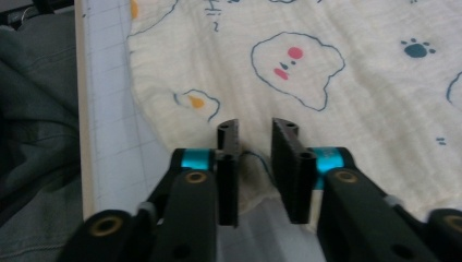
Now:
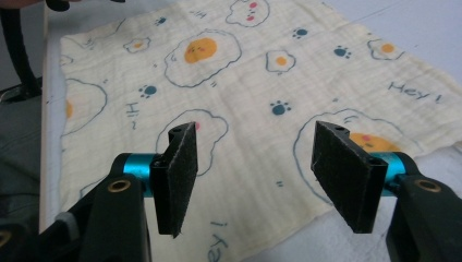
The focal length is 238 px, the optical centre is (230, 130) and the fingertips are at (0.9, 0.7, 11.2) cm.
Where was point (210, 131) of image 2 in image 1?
[320, 63]
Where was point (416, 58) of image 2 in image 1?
out of view
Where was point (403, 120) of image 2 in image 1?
out of view
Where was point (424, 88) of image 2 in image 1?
out of view
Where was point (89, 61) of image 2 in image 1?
out of view
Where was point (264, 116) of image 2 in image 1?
[393, 56]
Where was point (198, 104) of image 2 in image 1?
[298, 27]
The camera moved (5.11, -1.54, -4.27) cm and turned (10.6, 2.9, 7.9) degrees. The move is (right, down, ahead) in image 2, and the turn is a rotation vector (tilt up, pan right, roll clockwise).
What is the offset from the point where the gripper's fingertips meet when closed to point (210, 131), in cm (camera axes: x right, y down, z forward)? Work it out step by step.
Same point in image 1: (320, 63)
Lens distortion: small
Without the rotation = (320, 63) rotated by (-10.6, -2.9, -7.9) degrees = (297, 99)
Parallax in x = 297 - 210 = 87 px
Pixels from centre = 297 - 230 = 67 px
Depth = (focal length * move right - pixels from centre * move ahead) / parallax = (238 * 5.11 - 67 * (-4.27)) / 87 = (1216.18 - (-286.09)) / 87 = 1502.27 / 87 = 17.3 cm
Right of the camera = (x - centre x) * depth / focal length = (210 - 230) * 17.3 / 238 = -1.5 cm
Down from the camera = (y - centre y) * depth / focal length = (131 - 130) * 17.3 / 238 = 0.1 cm
From the fingertips = (right, down, depth) - fingertips = (-1.5, 0.1, 17.3) - (0.9, 0.7, 11.2) = (-2.4, -0.6, 6.1) cm
Would the fingertips close on that exact spot? no
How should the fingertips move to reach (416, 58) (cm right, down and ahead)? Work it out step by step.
Same point in image 1: out of view, so can't triangulate
Estimated depth: about 19.6 cm
Right of the camera: about 15.5 cm
Down from the camera: about -6.0 cm
From the fingertips = (right, down, depth) - fingertips = (15.5, -6.0, 19.6) - (0.9, 0.7, 11.2) = (14.6, -6.7, 8.4) cm
Would the fingertips close on that exact spot? no
